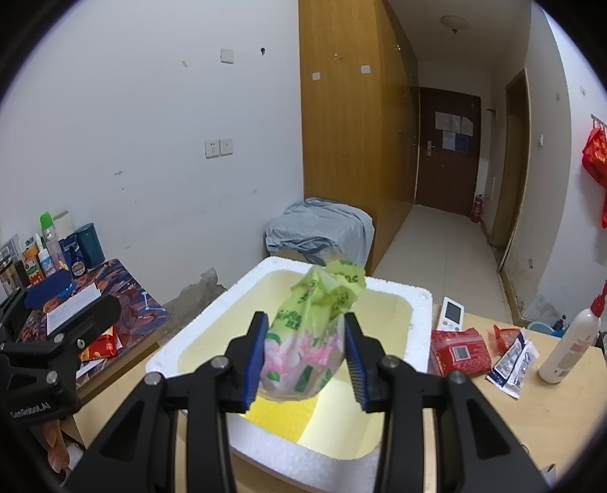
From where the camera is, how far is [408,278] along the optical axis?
69.89 inches

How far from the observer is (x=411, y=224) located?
109.81 inches

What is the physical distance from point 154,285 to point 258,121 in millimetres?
1042

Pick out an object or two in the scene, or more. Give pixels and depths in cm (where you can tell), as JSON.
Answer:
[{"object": "yellow sponge", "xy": [280, 417]}, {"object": "white remote", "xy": [452, 314], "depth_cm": 34.6}, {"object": "pump bottle", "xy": [569, 341]}, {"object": "red pack", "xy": [455, 350], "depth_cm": 23.5}, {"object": "open white foam box", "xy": [421, 303], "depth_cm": 17.7}]

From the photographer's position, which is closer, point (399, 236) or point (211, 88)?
point (211, 88)

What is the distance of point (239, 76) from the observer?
36.75 inches

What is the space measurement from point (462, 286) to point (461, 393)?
2.035 meters

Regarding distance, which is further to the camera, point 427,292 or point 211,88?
point 211,88

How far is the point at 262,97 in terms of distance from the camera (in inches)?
43.98

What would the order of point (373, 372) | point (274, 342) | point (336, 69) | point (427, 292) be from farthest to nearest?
point (336, 69), point (427, 292), point (274, 342), point (373, 372)

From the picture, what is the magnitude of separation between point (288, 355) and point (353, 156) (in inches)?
61.09

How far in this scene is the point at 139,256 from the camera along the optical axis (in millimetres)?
802

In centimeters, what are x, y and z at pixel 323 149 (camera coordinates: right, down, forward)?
(13.4, -76.7, 151.9)

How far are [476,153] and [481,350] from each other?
3.852 metres

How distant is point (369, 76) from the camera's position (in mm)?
1092

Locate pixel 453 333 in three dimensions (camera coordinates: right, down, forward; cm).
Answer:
(20.3, 10.2, 25.8)

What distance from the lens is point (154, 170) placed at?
0.762 metres

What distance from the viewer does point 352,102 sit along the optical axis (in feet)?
4.079
